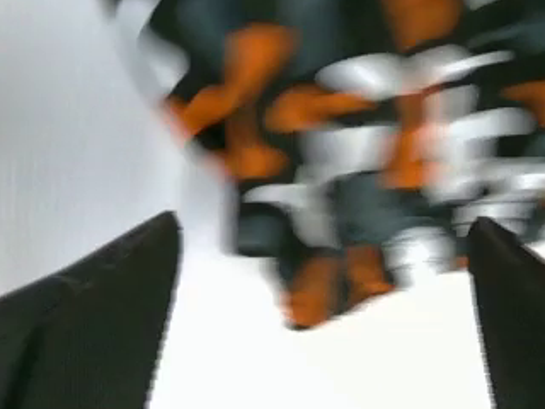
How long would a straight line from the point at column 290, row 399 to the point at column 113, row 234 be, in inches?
approx 5.4 in
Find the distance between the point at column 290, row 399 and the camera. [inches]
It's roughly 14.1 in from the lens.
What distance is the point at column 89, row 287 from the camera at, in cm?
Its depth is about 10.8 cm.
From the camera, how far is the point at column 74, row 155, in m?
Somewhere near 0.259 m.
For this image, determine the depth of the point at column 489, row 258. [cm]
12.9 cm from the camera.
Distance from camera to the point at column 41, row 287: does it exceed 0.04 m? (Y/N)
Y
